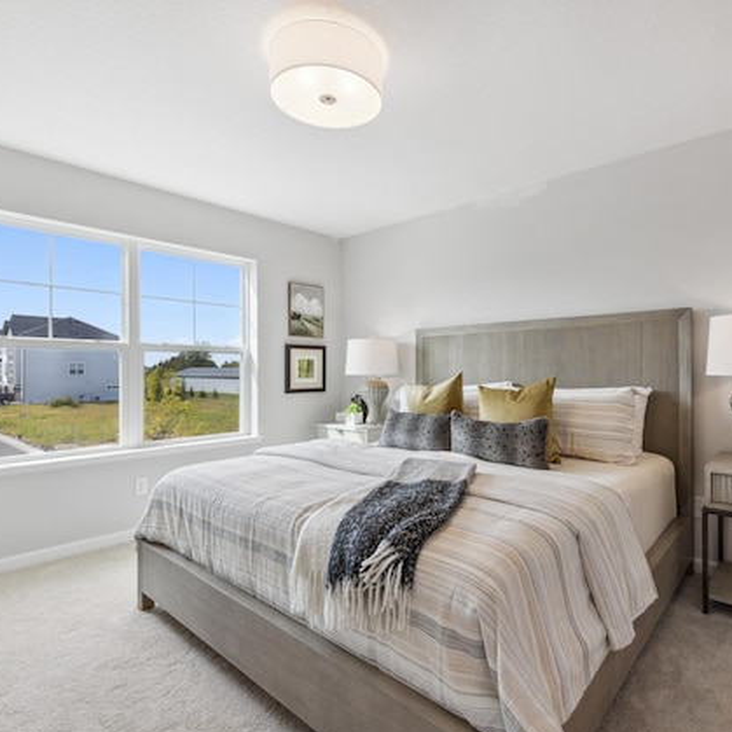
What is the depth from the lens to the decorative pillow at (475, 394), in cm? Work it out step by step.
Edge pixels: (462, 392), (520, 387)
True span parallel to the image plane ≈ 37.2 cm
Span in pixels = √((520 - 462)² + (392 - 387)²) = 58 px
Focal length ≈ 470 px
Depth = focal length · true span / span in pixels = 470 · 37.2 / 58 = 301.4 cm
